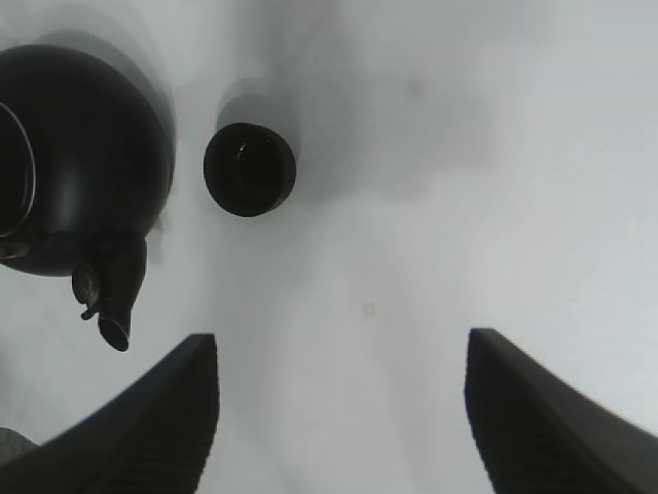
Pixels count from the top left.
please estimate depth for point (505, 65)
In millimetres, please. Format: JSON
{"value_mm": 252}

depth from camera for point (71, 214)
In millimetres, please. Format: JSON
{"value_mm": 238}

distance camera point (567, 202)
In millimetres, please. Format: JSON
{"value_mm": 252}

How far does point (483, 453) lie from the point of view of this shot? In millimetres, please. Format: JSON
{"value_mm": 109}

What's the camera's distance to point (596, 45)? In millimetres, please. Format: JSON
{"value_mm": 239}

